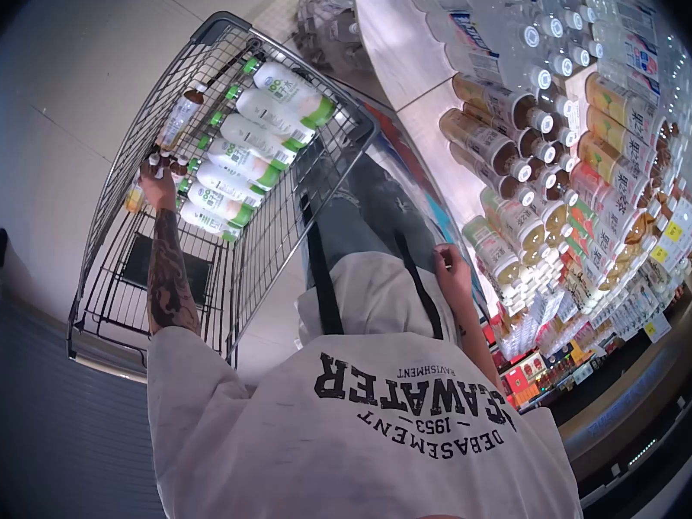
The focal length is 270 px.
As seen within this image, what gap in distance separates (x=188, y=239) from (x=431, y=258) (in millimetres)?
720

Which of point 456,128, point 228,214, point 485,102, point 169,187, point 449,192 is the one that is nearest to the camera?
point 485,102

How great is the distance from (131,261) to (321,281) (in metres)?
0.553

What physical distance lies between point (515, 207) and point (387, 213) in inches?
13.65

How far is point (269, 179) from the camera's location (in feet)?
2.284

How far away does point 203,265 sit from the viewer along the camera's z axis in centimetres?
75.1

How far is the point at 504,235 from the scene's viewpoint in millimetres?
610

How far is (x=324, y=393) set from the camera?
0.223 m

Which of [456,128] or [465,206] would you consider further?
[465,206]

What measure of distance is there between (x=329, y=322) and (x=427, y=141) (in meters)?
0.384

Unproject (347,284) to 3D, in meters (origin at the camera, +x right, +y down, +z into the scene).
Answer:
(0.002, 0.042, 0.445)

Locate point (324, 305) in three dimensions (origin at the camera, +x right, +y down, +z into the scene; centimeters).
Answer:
(-3.6, 7.6, 43.7)

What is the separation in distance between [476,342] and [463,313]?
63mm

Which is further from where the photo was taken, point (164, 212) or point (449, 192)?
point (449, 192)

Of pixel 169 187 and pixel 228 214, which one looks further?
pixel 228 214

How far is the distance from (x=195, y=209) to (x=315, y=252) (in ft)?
1.551

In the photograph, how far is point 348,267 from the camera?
462mm

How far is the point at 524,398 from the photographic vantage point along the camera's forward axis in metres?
3.094

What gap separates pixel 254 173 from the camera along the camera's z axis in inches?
26.39

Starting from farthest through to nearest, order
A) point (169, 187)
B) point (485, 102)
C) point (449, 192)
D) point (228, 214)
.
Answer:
point (228, 214) → point (449, 192) → point (169, 187) → point (485, 102)

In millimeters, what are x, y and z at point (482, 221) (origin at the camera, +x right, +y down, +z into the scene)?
(380, -108, 671)

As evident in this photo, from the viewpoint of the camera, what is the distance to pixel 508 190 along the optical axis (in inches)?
14.93

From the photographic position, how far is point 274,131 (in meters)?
0.591
